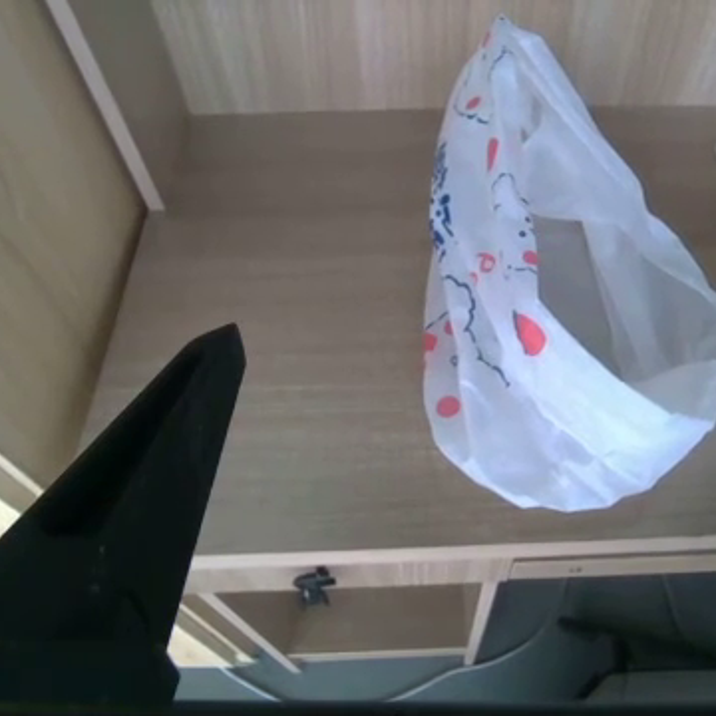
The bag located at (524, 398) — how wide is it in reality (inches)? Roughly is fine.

10

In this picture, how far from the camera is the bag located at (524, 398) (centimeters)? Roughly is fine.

42

